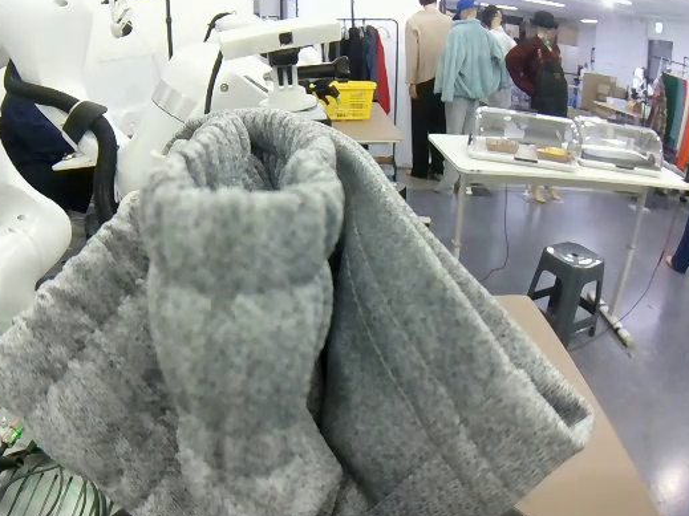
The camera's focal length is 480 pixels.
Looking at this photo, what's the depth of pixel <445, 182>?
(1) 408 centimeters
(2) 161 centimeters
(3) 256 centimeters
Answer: (1)
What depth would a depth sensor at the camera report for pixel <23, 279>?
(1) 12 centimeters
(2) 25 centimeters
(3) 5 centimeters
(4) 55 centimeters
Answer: (4)
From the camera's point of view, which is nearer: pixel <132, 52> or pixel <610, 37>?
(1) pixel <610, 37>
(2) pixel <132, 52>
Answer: (2)
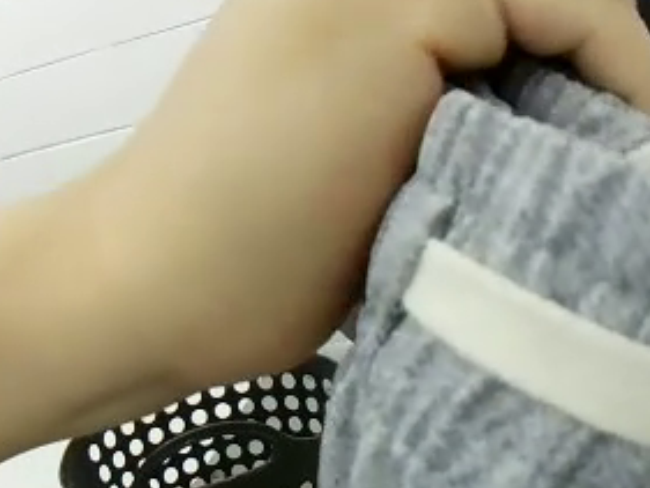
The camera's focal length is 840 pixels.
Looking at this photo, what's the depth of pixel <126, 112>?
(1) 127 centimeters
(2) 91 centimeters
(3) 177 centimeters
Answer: (3)
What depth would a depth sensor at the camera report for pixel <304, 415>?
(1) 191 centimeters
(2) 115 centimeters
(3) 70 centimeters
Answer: (3)
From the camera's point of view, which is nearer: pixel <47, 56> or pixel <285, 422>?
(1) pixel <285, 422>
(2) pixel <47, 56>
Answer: (1)
